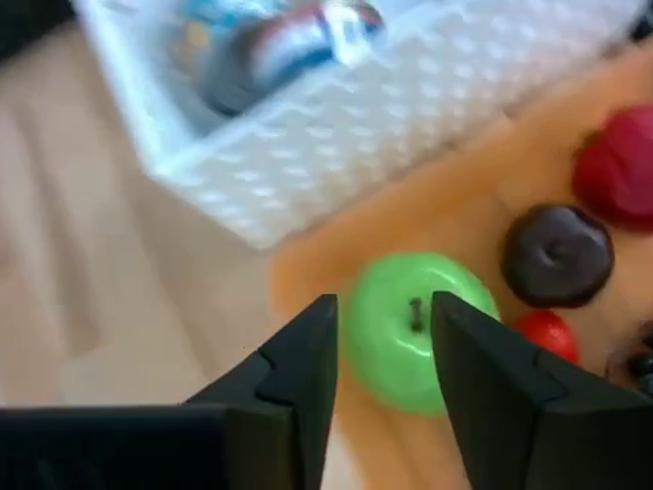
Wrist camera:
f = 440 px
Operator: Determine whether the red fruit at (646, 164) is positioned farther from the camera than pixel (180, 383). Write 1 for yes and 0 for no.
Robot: 0
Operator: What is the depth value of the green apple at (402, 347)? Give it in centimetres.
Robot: 19.5 cm
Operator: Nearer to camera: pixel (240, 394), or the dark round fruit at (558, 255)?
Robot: pixel (240, 394)
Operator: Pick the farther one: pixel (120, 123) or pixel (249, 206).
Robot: pixel (120, 123)
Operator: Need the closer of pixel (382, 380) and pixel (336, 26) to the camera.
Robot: pixel (382, 380)
